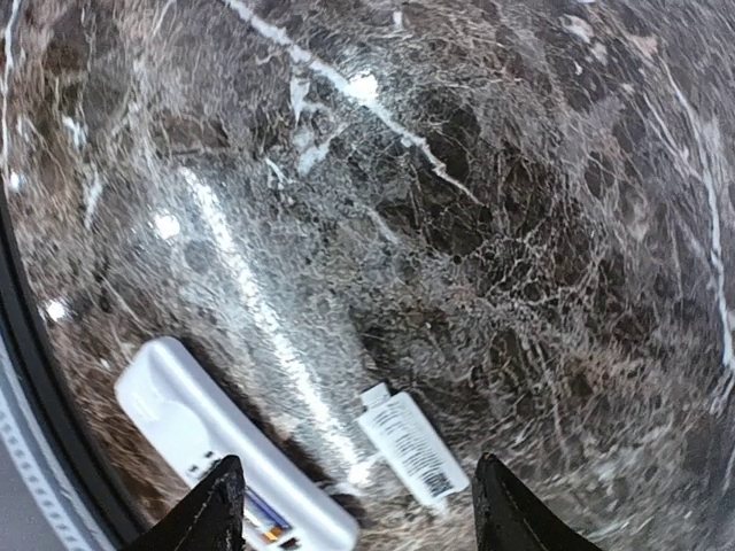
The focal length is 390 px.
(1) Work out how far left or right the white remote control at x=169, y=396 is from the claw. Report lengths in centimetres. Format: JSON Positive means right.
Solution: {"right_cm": -8.2}
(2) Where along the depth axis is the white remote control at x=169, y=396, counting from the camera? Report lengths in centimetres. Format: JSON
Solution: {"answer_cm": 15.2}
